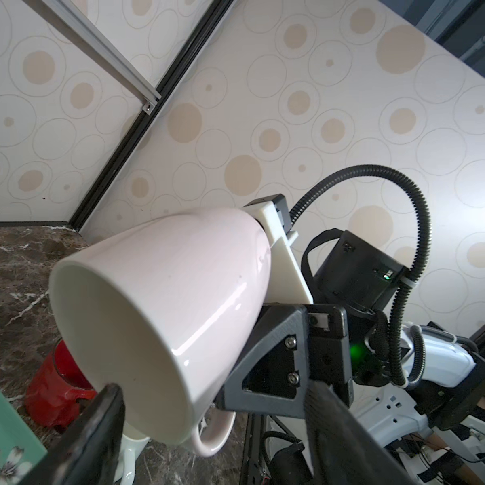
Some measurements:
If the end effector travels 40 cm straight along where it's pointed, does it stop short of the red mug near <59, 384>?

no

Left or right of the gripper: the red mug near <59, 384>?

left

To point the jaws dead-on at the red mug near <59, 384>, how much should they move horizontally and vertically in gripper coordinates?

19.5 cm to the left; 21.9 cm down

